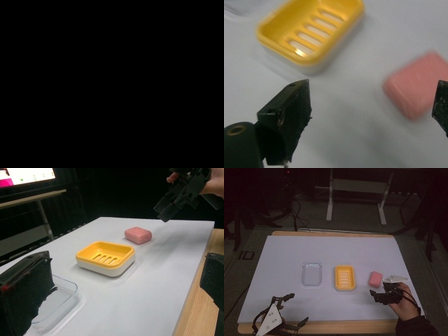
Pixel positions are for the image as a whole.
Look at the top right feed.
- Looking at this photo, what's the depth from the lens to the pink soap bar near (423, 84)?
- 0.170 m or so.
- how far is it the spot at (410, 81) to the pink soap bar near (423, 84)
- About 0.014 m, straight-line.
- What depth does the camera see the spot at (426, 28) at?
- The spot at (426, 28) sits about 0.242 m away.
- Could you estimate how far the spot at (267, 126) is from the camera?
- Somewhere near 0.070 m.
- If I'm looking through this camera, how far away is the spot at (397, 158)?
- The camera is 0.168 m from the spot at (397, 158).
